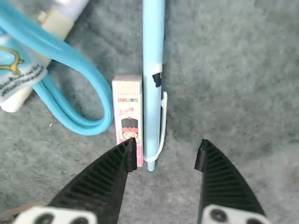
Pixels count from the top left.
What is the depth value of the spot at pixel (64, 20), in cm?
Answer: 10.8
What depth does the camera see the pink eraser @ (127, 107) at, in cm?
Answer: 12.2
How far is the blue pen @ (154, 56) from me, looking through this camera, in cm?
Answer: 11.6
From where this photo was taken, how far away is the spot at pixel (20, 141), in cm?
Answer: 15.4
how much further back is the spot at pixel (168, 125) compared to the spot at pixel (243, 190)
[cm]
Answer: 5.5
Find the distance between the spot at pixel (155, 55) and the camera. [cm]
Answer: 11.6
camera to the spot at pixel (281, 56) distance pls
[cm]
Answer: 12.1
